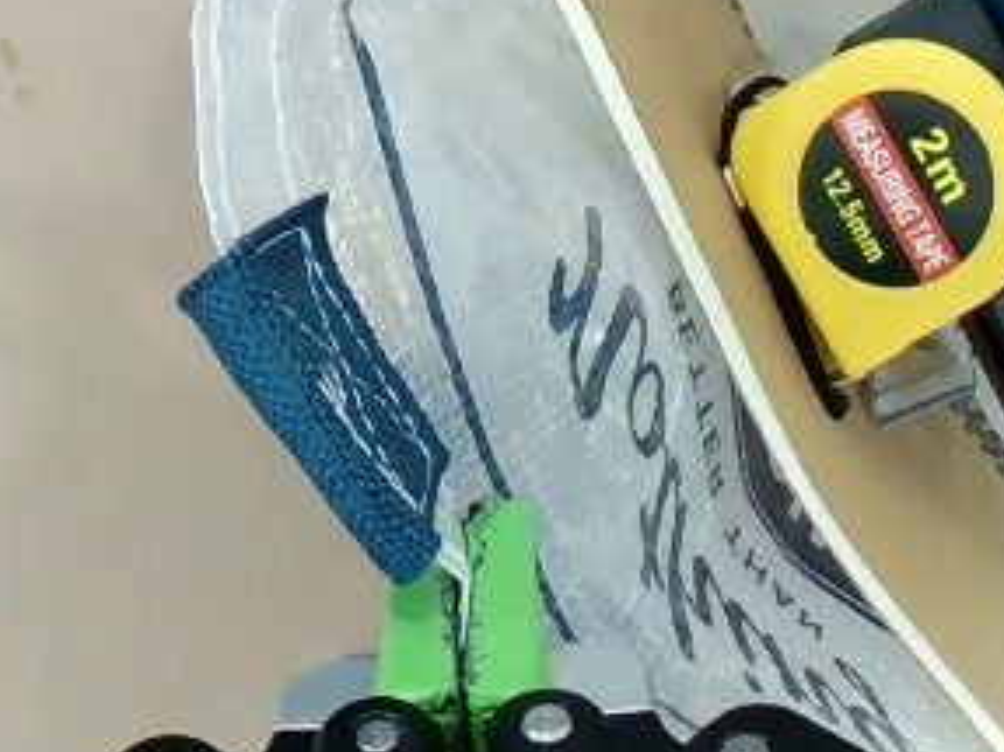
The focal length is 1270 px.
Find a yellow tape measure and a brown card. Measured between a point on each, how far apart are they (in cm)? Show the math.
Yellow tape measure: at (886, 173), depth ≈ 20.8 cm
Brown card: at (963, 568), depth ≈ 22.5 cm
Difference in the image plane ≈ 7.6 cm
Depth difference = 22.5 - 20.8 = 1.7 cm
Total distance = √(difference in the image plane² + depth difference²) = √(7.6² + 1.7²) = 7.8 cm
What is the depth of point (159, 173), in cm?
34.7
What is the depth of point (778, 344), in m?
0.21
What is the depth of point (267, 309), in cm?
12.6
